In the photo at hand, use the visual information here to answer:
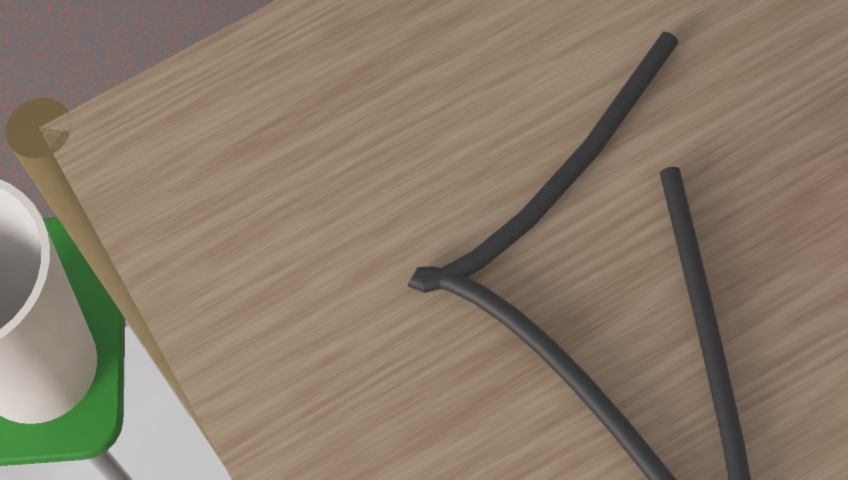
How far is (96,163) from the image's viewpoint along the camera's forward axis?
529mm

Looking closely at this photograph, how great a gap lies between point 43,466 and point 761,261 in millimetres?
578

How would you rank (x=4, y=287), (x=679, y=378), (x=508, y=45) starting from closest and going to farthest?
(x=679, y=378) < (x=508, y=45) < (x=4, y=287)

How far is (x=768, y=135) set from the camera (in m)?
0.513

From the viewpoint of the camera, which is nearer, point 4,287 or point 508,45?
point 508,45

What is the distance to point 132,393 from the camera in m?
0.994

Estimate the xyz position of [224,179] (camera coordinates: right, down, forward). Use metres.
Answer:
(-0.057, -0.017, 0.523)

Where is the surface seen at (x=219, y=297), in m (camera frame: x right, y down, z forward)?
(-0.056, 0.016, 0.509)

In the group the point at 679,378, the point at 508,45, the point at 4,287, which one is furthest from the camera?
the point at 4,287

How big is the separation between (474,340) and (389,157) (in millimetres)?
61

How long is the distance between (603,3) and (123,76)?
1515mm

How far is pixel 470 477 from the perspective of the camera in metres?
0.482

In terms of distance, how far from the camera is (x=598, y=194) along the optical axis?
0.511 meters

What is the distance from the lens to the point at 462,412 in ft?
1.605

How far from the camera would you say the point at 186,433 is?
983mm

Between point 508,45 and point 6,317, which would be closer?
point 508,45

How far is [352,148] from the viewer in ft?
1.717

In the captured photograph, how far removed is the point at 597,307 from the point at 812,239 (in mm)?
61

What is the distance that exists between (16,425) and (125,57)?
1.303 metres

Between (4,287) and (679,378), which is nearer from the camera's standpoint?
(679,378)

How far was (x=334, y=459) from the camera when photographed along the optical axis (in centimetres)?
48.7

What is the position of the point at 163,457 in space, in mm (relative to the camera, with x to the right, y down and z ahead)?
(-138, 116, 978)

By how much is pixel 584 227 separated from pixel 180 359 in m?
0.116
